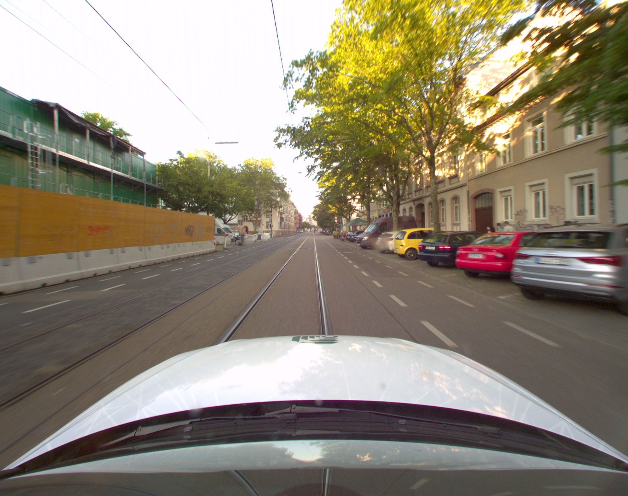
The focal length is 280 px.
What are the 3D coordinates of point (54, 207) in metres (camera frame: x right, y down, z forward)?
(-8.57, -1.33, 9.12)

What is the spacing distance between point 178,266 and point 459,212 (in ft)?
62.4

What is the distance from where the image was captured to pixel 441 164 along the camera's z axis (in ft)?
77.2

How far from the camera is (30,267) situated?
8490 millimetres

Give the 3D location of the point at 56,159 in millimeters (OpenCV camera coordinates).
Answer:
(-15523, -5224, 16464)

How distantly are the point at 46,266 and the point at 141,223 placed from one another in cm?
526

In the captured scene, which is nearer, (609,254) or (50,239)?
(609,254)

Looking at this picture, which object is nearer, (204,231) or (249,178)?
(204,231)

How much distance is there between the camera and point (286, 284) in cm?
804

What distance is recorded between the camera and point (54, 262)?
9255 millimetres

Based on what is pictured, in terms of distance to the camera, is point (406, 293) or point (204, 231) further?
point (204, 231)

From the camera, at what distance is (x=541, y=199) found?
527 inches

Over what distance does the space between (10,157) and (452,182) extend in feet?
88.4

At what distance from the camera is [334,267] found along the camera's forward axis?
11.8 meters

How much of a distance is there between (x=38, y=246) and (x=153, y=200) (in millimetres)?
22630

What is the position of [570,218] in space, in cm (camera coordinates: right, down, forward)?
(1065, -123, 1183)

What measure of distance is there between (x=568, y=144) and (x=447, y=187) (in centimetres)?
1063

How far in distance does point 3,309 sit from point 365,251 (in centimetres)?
1886

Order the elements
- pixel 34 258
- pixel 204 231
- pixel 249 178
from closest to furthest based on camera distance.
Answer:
pixel 34 258 → pixel 204 231 → pixel 249 178

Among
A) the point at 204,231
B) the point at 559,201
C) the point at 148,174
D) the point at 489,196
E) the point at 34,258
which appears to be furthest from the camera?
the point at 148,174

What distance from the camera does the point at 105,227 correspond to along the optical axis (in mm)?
11469

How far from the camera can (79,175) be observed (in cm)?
1856

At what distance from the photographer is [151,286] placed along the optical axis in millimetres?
8429
